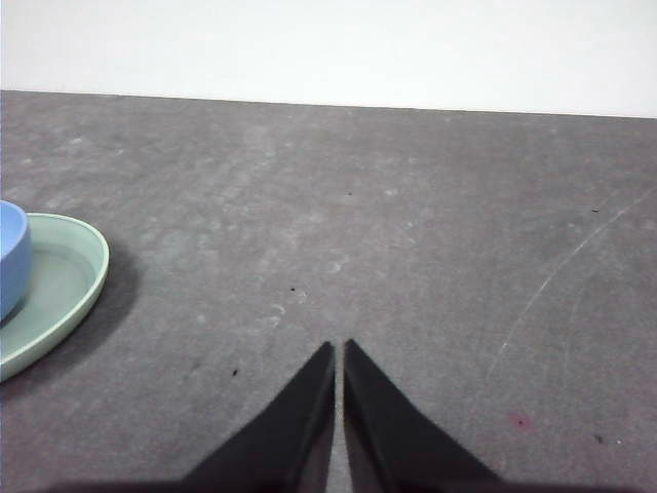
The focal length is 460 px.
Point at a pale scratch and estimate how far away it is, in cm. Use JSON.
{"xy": [546, 281], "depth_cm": 33.8}
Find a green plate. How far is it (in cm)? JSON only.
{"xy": [63, 278], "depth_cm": 33.9}
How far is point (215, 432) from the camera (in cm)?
23.7
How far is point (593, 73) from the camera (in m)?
0.616
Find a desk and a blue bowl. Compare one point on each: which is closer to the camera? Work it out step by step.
Desk: at (411, 227), depth ≈ 40.4 cm
Blue bowl: at (11, 257), depth ≈ 26.9 cm
Compare the depths: 26.9 < 40.4
Closer to the camera: blue bowl
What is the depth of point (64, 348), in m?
0.288
